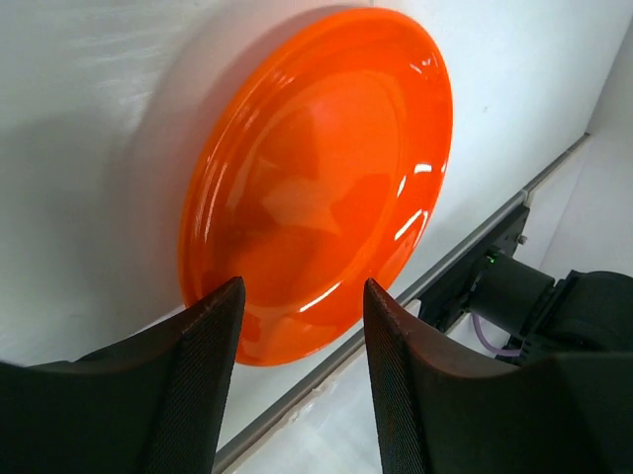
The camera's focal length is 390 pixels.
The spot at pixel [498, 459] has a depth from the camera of 0.043 m.
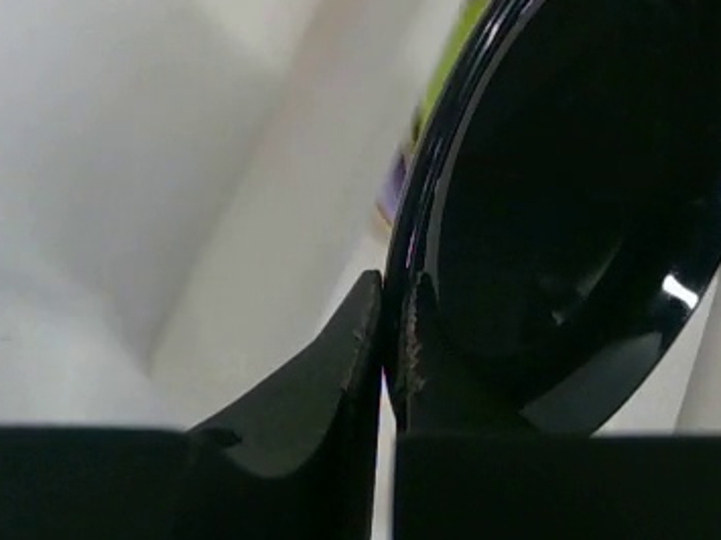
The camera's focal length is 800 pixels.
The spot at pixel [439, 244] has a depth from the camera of 0.158 m.
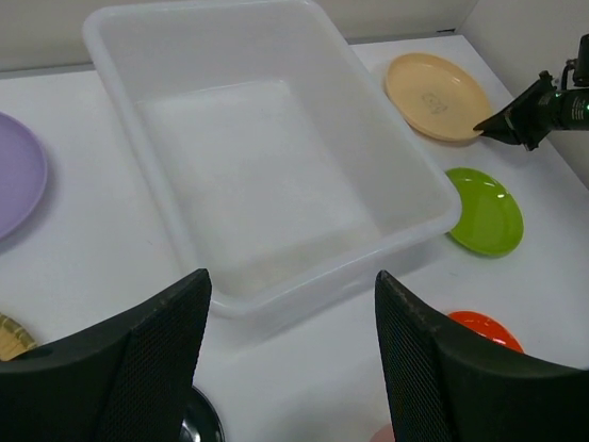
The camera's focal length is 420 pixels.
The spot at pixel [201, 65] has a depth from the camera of 0.583 m.
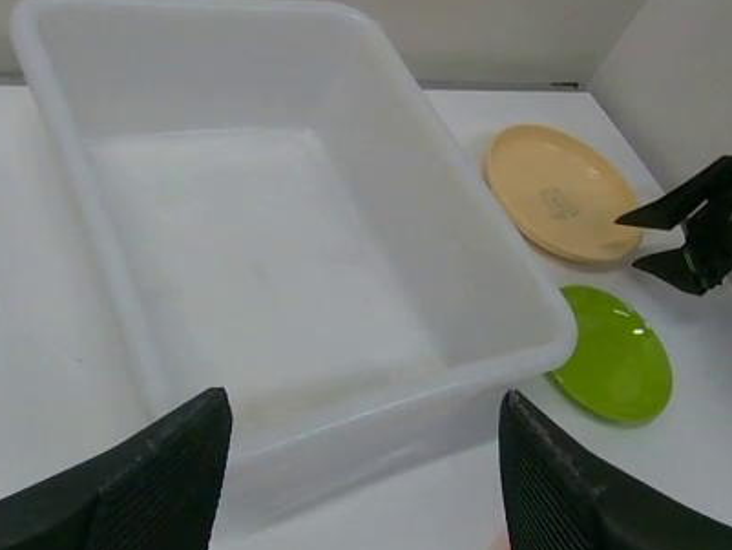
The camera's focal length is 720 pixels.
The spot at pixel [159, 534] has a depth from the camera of 0.101 m.
